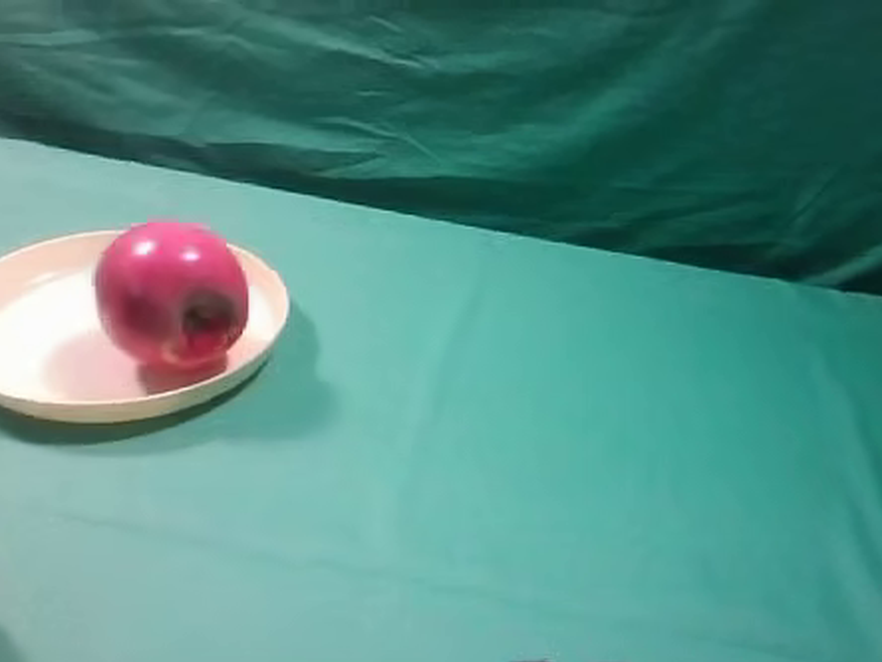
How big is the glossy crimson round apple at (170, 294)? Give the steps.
Actual span ≈ 7.7 cm
Endpoints: (170, 221), (170, 368)
Apparent span = 368 - 221 = 147 px
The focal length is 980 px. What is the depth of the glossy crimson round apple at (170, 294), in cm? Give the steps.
Distance from the camera = focal length * actual span / apparent span = 980 * 7.7 / 147 = 51.3 cm
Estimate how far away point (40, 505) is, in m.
0.47
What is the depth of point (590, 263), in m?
0.72
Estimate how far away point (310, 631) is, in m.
0.43
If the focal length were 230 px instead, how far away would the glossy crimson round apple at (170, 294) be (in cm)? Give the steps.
Distance from the camera = focal length * actual span / apparent span = 230 * 7.7 / 147 = 12.0 cm
